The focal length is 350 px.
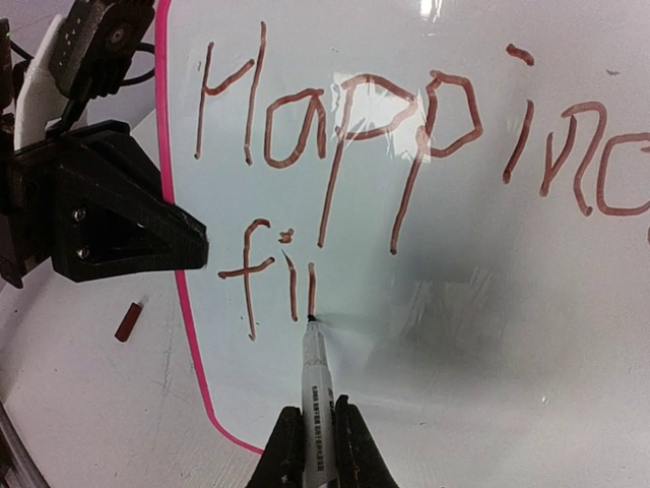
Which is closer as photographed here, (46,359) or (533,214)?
(533,214)

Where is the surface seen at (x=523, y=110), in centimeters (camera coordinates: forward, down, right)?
(8.5, -3.9, 6.0)

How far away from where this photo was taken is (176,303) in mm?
324

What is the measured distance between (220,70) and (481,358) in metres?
0.15

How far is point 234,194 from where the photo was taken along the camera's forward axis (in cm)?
13.3

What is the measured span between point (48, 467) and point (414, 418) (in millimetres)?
376

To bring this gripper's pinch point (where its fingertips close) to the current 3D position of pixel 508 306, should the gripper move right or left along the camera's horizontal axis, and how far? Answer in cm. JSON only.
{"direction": "right", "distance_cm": 6.6}

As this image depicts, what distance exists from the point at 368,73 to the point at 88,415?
0.37 meters

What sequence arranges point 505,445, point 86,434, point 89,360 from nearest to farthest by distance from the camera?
point 505,445 < point 86,434 < point 89,360

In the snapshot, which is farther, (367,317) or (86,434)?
(86,434)

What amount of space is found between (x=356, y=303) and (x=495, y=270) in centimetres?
5.3

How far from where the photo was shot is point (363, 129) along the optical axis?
4.16 inches

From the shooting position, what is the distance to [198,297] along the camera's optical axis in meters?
0.17

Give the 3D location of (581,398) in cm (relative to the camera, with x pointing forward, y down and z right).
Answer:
(11.2, 6.6, 11.5)

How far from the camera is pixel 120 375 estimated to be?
0.29 m

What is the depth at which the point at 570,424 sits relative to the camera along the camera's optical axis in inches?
4.67

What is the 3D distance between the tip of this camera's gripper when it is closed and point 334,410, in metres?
0.009

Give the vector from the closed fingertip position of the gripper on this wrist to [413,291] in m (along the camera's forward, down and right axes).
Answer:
(0.028, -0.035, 0.032)

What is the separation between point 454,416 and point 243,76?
16.6cm

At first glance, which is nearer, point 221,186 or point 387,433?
point 221,186

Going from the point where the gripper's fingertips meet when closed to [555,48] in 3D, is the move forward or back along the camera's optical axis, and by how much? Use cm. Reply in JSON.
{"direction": "back", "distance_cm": 2.1}

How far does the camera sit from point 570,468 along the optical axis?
5.05 inches

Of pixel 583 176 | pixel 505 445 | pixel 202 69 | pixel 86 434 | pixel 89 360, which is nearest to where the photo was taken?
pixel 583 176

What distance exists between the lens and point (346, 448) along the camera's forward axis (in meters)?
0.07

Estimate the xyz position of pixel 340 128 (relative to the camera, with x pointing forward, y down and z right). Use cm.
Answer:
(10.8, -3.7, 0.7)

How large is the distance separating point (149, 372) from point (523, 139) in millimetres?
331

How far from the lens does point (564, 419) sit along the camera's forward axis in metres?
0.12
